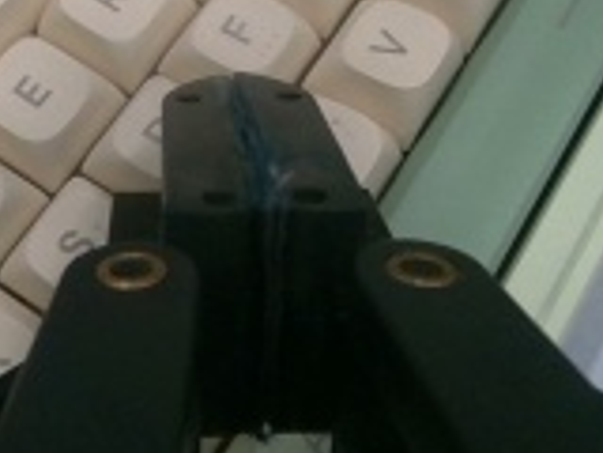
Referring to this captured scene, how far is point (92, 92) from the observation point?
0.361ft

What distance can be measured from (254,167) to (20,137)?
38 mm

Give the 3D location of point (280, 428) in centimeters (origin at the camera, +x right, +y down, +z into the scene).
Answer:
(-0.2, 2.1, 8.7)

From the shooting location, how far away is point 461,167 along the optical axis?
0.368ft

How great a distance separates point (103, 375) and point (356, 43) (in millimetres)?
69

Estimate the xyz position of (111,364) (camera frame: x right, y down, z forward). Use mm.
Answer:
(-15, 11, 64)

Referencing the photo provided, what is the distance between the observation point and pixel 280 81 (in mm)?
110

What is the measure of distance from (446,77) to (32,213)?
0.199ft

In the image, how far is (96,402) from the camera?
0.060 metres

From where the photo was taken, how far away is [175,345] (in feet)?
0.218

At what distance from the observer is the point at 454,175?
0.112 metres

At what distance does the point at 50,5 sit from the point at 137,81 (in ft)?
0.056

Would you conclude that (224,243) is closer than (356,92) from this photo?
Yes

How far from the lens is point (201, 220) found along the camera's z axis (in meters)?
0.080

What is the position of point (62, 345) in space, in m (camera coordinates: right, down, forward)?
(-0.020, 0.010, 0.065)

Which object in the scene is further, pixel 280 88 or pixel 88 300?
pixel 280 88

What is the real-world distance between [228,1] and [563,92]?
0.157ft

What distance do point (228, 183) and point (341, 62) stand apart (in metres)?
0.038

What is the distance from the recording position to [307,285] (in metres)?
0.082

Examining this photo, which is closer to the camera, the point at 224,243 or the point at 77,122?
the point at 224,243

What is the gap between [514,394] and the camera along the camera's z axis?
0.209 ft
